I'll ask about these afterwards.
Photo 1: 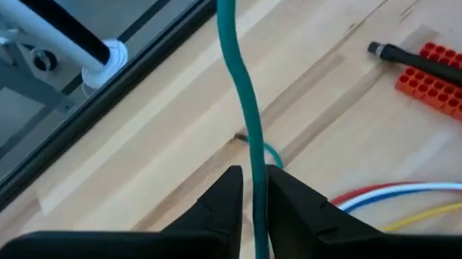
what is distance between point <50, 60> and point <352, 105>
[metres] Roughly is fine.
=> roughly 1.82 m
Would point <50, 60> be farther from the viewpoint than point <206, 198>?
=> yes
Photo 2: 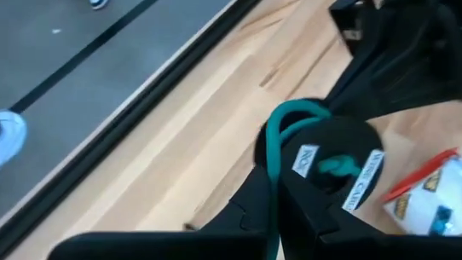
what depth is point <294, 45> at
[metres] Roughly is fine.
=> roughly 0.42 m
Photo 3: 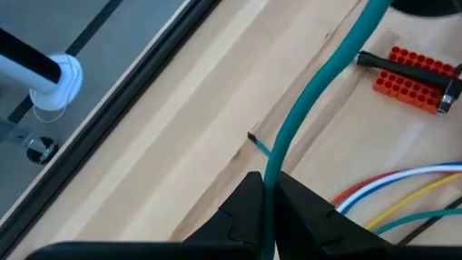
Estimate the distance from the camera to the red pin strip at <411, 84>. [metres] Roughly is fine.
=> roughly 0.28 m
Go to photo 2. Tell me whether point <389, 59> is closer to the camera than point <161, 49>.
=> yes
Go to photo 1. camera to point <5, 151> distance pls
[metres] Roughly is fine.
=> roughly 1.51 m
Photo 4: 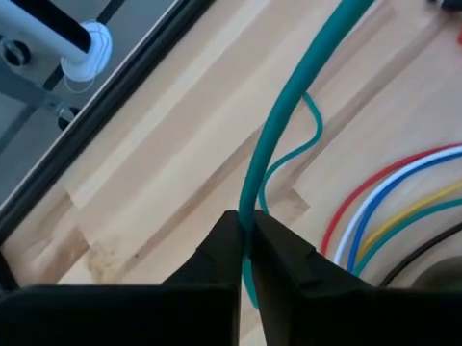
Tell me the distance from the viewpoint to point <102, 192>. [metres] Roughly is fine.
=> roughly 0.35 m
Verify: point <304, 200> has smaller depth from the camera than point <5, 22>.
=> yes
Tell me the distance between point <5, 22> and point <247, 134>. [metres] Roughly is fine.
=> roughly 1.28 m
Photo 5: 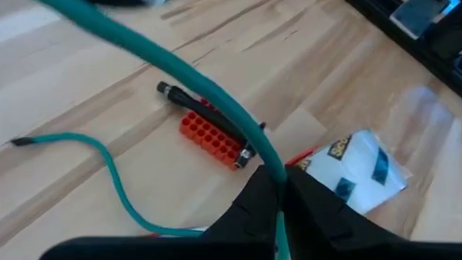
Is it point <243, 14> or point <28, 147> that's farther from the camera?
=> point <243, 14>
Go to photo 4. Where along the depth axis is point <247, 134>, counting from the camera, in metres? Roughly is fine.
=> roughly 0.31 m
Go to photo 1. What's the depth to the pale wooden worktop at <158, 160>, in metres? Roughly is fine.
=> roughly 0.30 m
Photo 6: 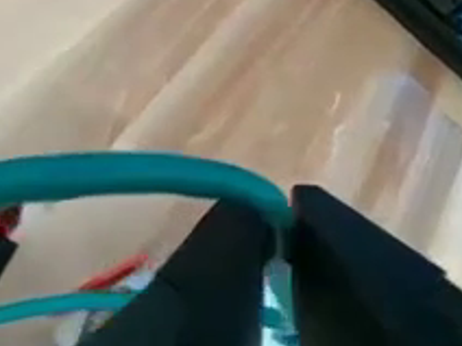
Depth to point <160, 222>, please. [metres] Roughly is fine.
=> roughly 0.30 m
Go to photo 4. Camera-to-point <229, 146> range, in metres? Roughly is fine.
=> roughly 0.31 m
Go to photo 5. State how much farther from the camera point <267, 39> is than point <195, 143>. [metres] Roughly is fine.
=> roughly 0.09 m
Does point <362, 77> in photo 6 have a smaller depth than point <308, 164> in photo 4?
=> no
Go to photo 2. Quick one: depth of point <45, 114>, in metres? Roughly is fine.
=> roughly 1.38 m
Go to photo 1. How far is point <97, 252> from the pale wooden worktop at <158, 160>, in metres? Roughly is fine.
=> roughly 0.28 m
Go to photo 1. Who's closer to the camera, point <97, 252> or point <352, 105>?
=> point <97, 252>
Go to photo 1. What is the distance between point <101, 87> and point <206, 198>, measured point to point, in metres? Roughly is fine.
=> roughly 0.31 m
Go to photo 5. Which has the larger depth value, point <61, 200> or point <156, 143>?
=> point <156, 143>
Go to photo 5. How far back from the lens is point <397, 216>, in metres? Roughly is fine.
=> roughly 0.29 m
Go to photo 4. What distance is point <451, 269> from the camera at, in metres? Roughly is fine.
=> roughly 0.24 m
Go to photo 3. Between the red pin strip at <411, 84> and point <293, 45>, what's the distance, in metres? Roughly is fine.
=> roughly 0.13 m
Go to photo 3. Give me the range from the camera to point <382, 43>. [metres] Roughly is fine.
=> roughly 0.31 m
